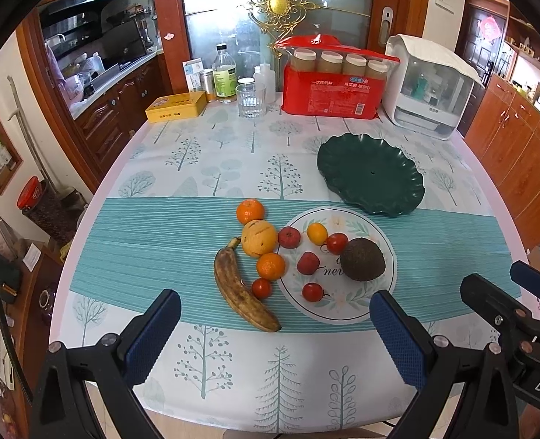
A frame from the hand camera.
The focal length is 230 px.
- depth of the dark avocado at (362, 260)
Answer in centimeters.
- approx. 28.5 centimeters
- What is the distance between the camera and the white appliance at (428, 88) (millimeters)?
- approx. 454 millimeters
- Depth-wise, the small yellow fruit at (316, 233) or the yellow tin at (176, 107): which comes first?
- the small yellow fruit
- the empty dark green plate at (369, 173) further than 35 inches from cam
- nope
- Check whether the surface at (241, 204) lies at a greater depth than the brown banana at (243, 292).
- yep
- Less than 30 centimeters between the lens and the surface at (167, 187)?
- nope
